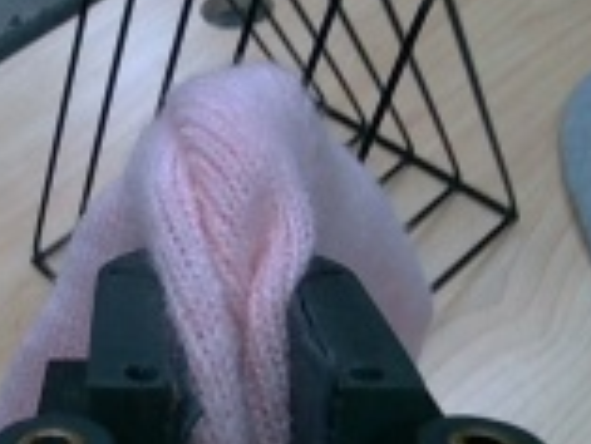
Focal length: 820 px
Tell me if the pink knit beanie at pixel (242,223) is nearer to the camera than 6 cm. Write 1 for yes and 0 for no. 0
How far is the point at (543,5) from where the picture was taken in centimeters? 55.5
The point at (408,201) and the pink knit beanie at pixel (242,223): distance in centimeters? 34.8
